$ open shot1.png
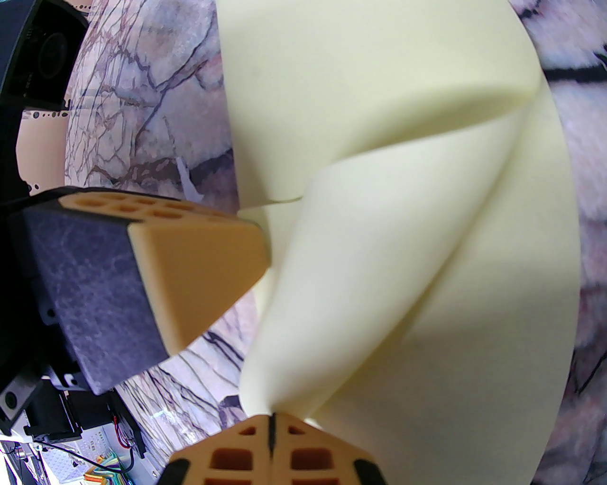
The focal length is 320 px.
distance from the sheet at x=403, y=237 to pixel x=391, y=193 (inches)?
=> 0.4 inches.
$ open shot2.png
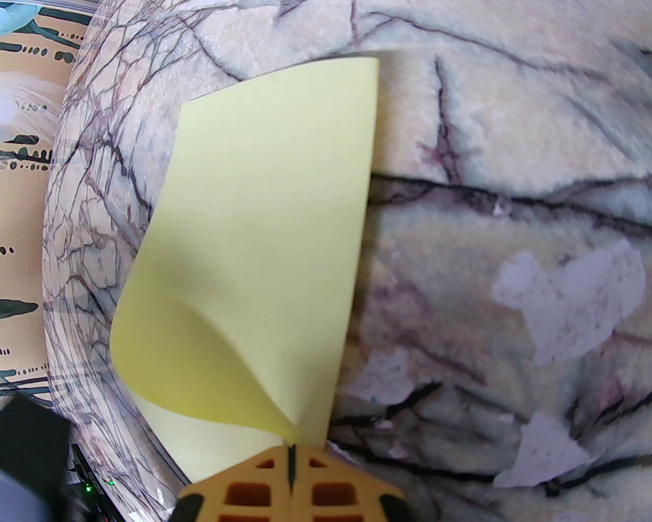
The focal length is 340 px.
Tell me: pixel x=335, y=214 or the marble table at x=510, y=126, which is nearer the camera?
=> The marble table at x=510, y=126.
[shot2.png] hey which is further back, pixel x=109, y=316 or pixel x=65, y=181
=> Pixel x=65, y=181.
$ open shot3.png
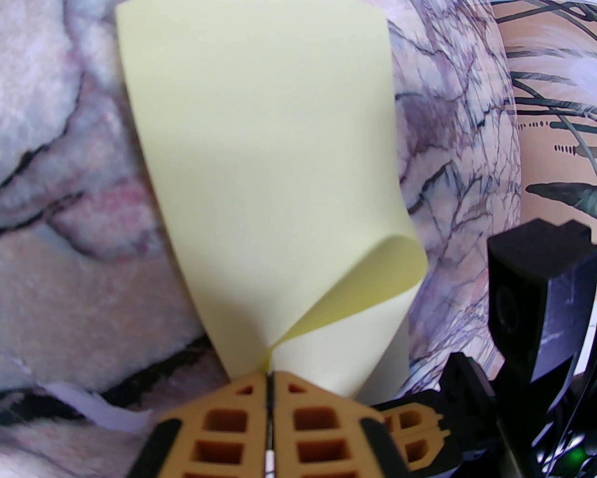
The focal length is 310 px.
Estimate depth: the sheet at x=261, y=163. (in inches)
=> 3.2 inches.
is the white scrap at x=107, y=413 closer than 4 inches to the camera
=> Yes.
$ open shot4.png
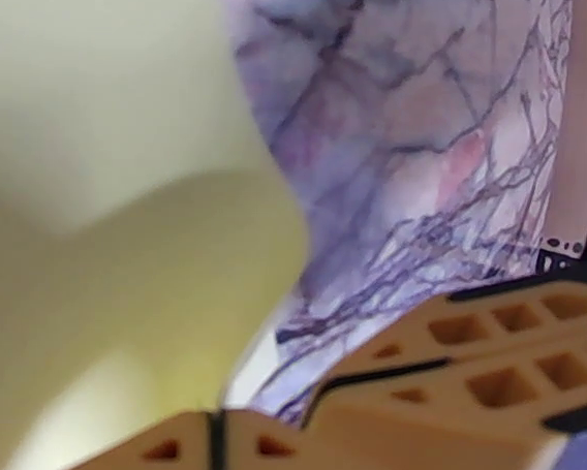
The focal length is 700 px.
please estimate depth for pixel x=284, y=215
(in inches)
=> 6.0 inches.
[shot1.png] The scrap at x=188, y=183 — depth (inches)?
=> 5.3 inches.
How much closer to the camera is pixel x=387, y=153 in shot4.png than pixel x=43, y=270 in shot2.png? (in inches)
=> 8.5 inches.
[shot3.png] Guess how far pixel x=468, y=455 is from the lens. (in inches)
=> 2.8 inches.
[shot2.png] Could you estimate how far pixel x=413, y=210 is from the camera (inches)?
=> 2.8 inches.
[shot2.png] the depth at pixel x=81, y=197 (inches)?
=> 9.6 inches.
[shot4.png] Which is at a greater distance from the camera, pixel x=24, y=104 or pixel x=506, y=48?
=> Pixel x=506, y=48.
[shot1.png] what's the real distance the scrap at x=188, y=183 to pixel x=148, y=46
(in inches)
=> 4.6 inches.
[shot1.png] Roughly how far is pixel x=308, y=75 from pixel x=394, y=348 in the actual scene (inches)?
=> 3.1 inches.
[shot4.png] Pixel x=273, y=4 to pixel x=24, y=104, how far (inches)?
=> 2.4 inches.
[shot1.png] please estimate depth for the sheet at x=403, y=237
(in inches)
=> 2.4 inches.
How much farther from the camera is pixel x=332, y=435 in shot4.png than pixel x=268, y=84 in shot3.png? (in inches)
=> 1.1 inches.
